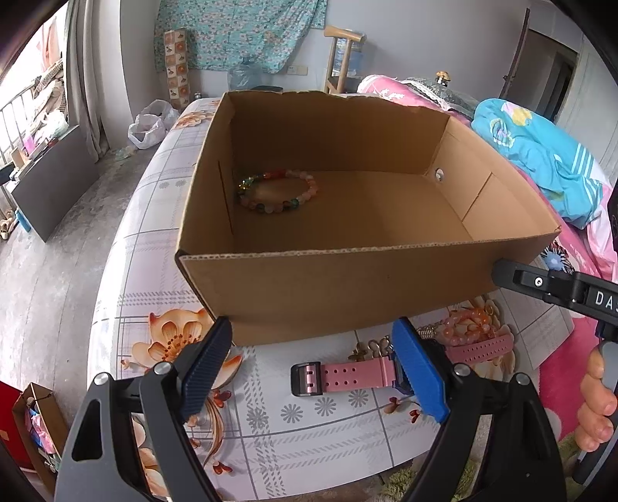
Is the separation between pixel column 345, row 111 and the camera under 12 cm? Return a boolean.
False
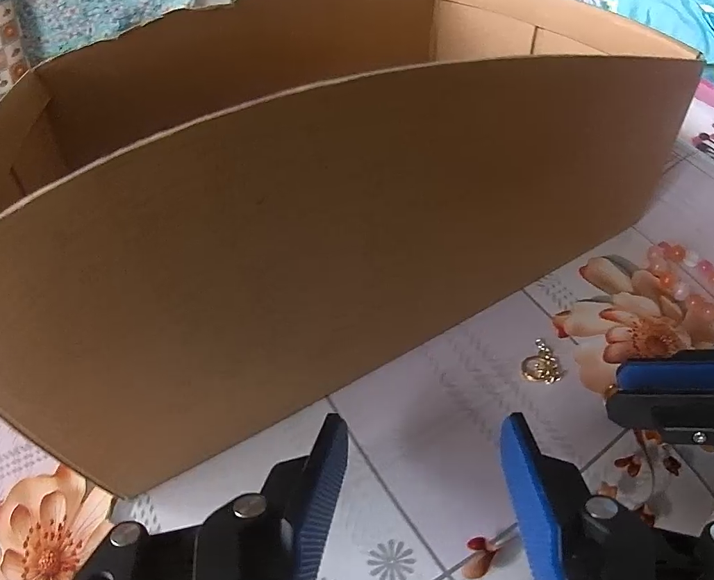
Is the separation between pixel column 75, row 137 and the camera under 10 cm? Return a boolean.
False
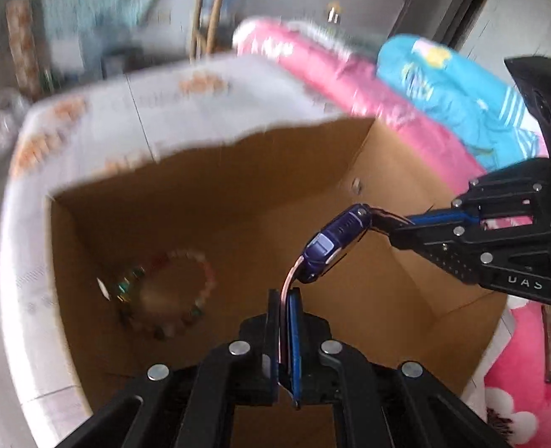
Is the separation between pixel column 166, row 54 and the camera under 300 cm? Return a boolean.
True
